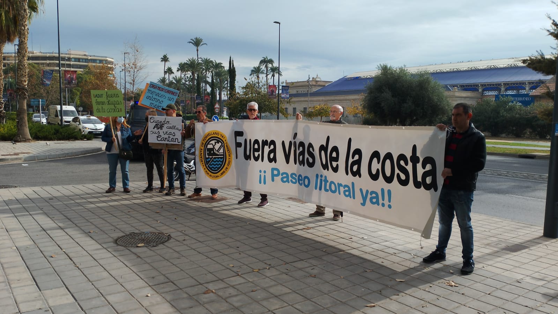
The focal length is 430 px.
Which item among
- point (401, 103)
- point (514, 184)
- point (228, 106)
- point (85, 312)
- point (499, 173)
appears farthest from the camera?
point (228, 106)

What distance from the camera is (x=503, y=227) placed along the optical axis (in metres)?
7.03

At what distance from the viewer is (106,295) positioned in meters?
4.09

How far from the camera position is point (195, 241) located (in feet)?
19.5

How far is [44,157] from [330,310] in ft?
55.1

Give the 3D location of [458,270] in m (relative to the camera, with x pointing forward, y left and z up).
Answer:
(4.91, -2.04, -1.29)

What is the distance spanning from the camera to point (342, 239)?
6.20 meters

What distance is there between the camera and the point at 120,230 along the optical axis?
21.2ft

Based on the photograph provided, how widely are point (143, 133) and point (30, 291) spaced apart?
5.84 metres

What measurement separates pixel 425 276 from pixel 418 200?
34.5 inches

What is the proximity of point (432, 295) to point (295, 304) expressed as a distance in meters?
1.36

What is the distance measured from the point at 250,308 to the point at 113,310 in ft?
3.91

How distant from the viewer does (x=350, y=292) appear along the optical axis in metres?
4.28

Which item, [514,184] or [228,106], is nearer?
[514,184]

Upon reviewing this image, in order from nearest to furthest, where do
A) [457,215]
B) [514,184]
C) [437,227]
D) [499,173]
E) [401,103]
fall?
[457,215]
[437,227]
[514,184]
[499,173]
[401,103]

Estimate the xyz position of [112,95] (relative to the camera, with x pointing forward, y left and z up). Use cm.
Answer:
(1055, 407, 149)

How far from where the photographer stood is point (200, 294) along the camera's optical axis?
164 inches

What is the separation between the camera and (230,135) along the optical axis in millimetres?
8234

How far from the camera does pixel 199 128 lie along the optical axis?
8742mm

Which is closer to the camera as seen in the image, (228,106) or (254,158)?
(254,158)

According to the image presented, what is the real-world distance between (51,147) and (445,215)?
20.4 meters

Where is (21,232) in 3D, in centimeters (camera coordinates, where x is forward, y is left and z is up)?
(624, 373, -110)

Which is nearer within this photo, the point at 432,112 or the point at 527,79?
the point at 432,112
